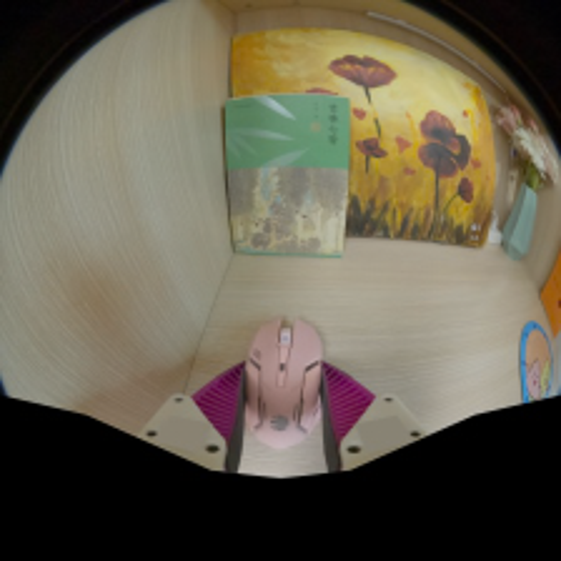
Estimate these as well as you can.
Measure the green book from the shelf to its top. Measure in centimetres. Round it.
22 cm
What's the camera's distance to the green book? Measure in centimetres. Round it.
25 cm
